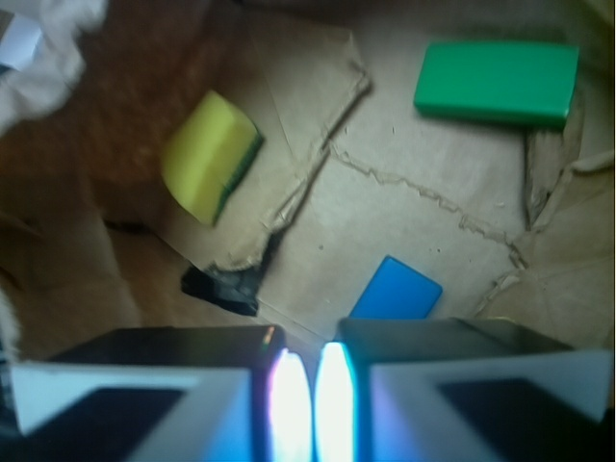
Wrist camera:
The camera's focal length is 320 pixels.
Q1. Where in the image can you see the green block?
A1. <498, 83>

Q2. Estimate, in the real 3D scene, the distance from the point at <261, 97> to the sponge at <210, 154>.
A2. Roughly 5.0 centimetres.

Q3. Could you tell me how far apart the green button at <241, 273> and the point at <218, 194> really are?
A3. There isn't a green button in this view.

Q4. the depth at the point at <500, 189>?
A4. Roughly 14.3 centimetres.

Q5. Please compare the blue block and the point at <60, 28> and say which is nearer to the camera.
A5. The point at <60, 28>.

